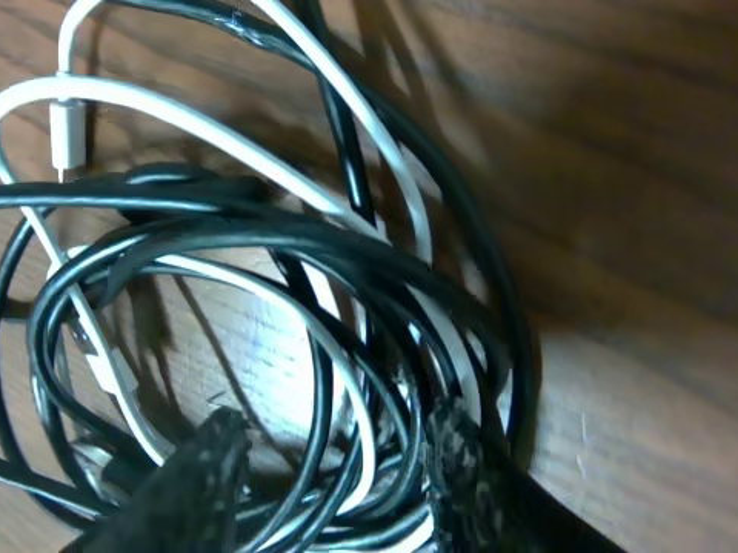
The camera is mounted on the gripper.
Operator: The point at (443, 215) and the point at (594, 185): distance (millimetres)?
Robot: 28 mm
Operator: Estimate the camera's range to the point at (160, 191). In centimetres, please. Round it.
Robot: 10 cm
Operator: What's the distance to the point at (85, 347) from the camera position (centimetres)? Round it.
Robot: 14 cm
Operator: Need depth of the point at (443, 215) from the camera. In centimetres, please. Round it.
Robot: 11 cm
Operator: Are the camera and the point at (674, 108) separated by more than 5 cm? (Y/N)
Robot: Y
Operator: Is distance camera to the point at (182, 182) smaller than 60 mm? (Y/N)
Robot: N
